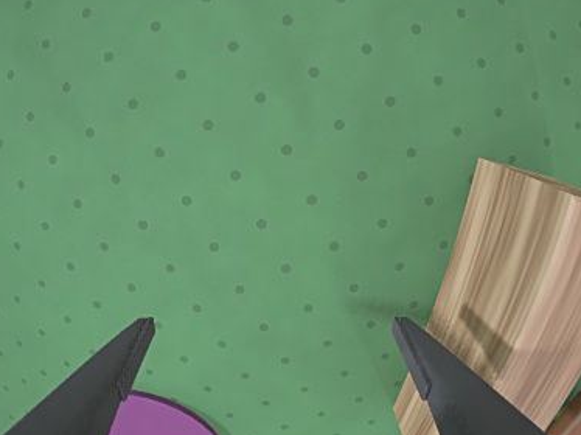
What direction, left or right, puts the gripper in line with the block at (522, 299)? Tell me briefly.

Right, judging by the image.

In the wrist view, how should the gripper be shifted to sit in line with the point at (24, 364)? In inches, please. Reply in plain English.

5.2 in to the left and 2.2 in down to line up with the point at (24, 364).

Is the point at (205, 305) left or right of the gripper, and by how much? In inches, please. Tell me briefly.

1.1 in to the left.

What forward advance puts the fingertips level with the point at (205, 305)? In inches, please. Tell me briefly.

Still 1.4 in.

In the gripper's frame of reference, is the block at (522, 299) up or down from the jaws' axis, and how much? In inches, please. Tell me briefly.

Around 0.5 in up, I think.

